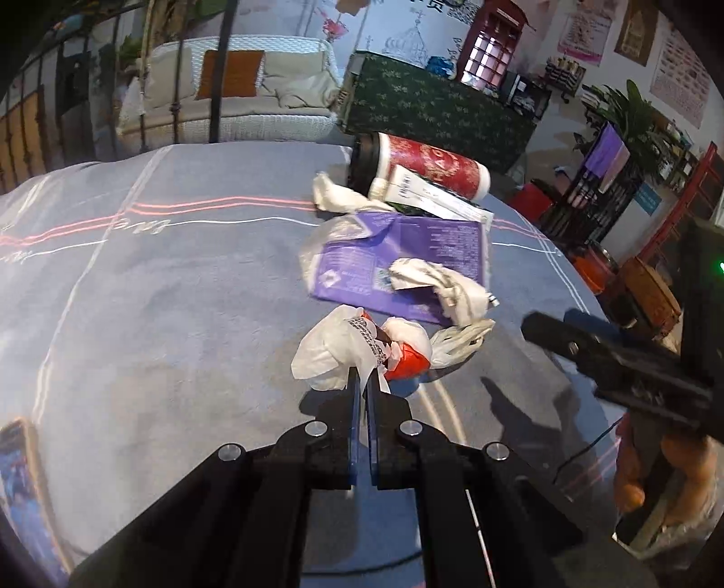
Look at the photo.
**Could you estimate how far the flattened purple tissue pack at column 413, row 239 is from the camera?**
25.6 cm.

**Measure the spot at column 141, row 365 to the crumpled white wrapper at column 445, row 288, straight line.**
23.3 cm.

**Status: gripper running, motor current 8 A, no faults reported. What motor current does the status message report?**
8 A

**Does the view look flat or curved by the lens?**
Curved, like a wide-angle lens

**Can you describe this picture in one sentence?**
A black gripper reaches toward crumpled wrappers and tissues, a purple packet and a red cylindrical container on a blue-grey cloth, with a white wicker sofa in the background.

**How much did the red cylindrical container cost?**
Can't tell from the photo

